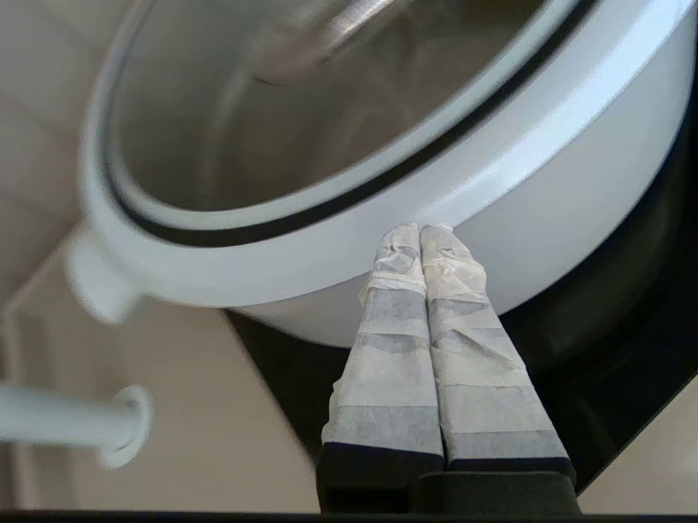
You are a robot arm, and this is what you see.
Q: Between the surface at (607, 414) and the surface at (20, 362), which is further from where the shot was taken?
A: The surface at (20, 362)
Q: distance from camera to the surface at (156, 378)?
A: 352 millimetres
Q: Am I right that the surface at (587, 94) is closer to the camera than the surface at (238, 459), or not?
A: Yep
Q: From where the camera is, is the surface at (121, 340) the more distant one compared to the surface at (78, 424)?
A: Yep
